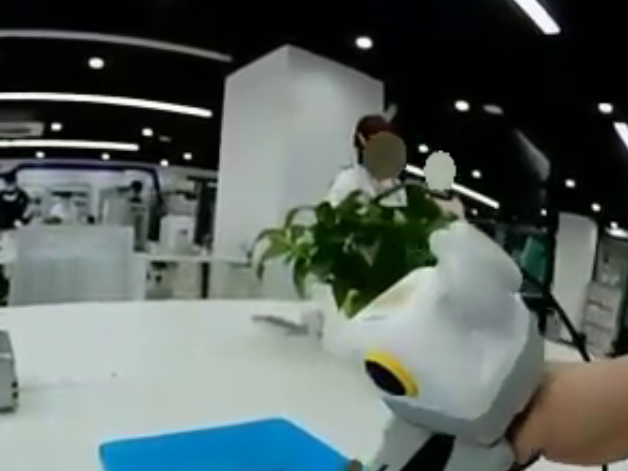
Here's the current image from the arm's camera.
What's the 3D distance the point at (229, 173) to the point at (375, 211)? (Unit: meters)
Somewhere around 3.046 m.

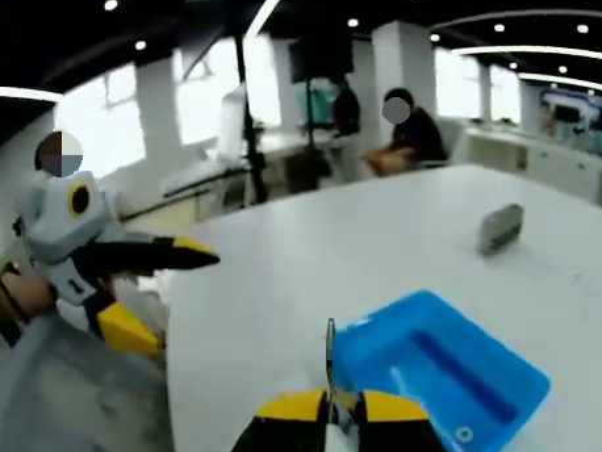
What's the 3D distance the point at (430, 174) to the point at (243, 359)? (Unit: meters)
Somewhere around 0.874 m.

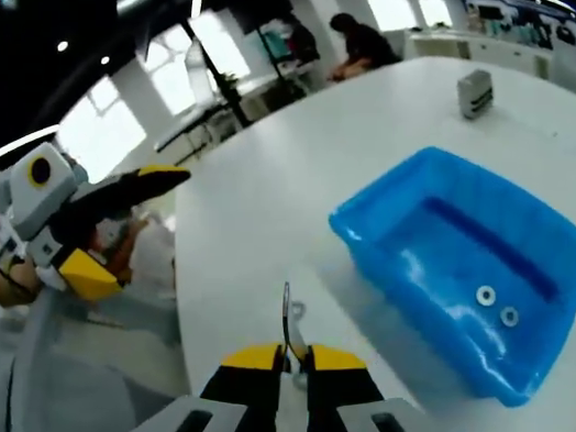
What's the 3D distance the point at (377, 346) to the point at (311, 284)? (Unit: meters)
Somewhere around 0.078 m.

